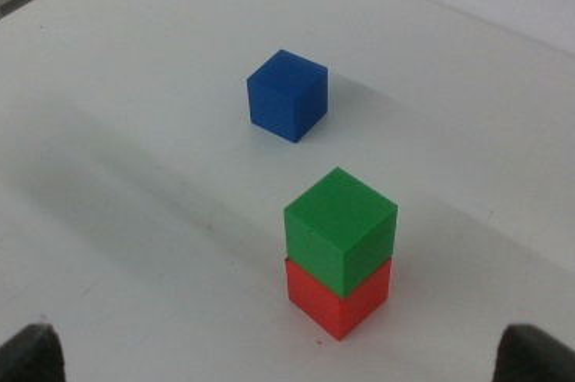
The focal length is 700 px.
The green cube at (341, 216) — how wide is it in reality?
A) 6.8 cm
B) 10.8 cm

A)

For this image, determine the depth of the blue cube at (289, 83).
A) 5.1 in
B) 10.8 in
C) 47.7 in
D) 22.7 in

D)

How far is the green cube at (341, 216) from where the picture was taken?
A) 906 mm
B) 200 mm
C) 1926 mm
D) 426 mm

D)

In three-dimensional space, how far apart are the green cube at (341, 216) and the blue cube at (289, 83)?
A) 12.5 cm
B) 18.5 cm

B)

